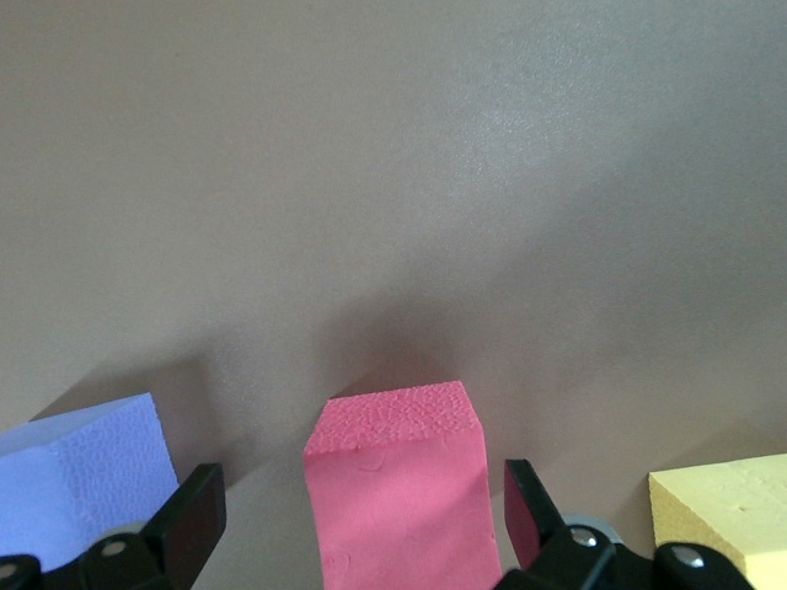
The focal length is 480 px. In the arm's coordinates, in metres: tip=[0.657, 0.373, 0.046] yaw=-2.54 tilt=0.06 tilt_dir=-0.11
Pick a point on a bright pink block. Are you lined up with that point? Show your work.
Bright pink block: at (395, 460)
Going straight down, the gripper lands at: (365, 470)
Offset right in the picture ≈ 0.011 m
Offset up in the picture ≈ 0.009 m
Picture right, in the arm's axes = (cos(yaw), sin(yaw)) = (cos(-2.54), sin(-2.54)) = (-0.824, -0.566)
Picture up, in the arm's axes = (-sin(yaw), cos(yaw)) = (0.566, -0.824)
Move = offset right × picture right + offset up × picture up = 0.011 × (-0.824, -0.566) + 0.009 × (0.566, -0.824) = (-0.004, -0.014) m
Goal = tip + move = (0.657, 0.373) + (-0.004, -0.014) = (0.653, 0.359) m
Length of the move = √((-0.004)² + (-0.014)²) = 0.015 m
Lined up (within 0.02 m)? 0.015 < 0.02, so yes
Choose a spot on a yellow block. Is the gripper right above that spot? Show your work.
Yellow block: at (728, 507)
Going straight down, the gripper lands at: (365, 470)
Offset right in the picture ≈ 0.136 m
Offset up in the picture ≈ -0.022 m
Picture right, in the arm's axes = (cos(yaw), sin(yaw)) = (cos(-2.54), sin(-2.54)) = (-0.824, -0.566)
Picture up, in the arm's axes = (-sin(yaw), cos(yaw)) = (0.566, -0.824)
Move = offset right × picture right + offset up × picture up = 0.136 × (-0.824, -0.566) + (-0.022) × (0.566, -0.824) = (-0.125, -0.059) m
Goal = tip + move = (0.657, 0.373) + (-0.125, -0.059) = (0.532, 0.314) m
Length of the move = √((-0.125)² + (-0.059)²) = 0.138 m
Lined up (within 0.02 m)? 0.138 ≥ 0.02, so no
